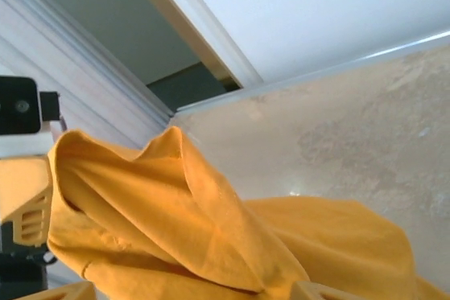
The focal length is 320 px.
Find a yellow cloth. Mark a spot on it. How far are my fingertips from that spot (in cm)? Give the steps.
Where the fingertips would meet: at (192, 296), depth: about 9.4 cm
Yellow cloth: at (198, 265), depth: about 17.2 cm
Forward = object depth - fingertip depth = 17.2 - 9.4 = 7.8 cm
Right of the fingertips: about 0.4 cm
Down from the fingertips: about 1.1 cm
Distance = sqrt(forward^2 + right^2 + down^2) = sqrt(7.8^2 + 0.4^2 + 1.1^2) = 7.9 cm
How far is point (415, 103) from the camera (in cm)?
42.7
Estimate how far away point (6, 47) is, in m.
0.698
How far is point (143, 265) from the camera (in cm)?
18.3
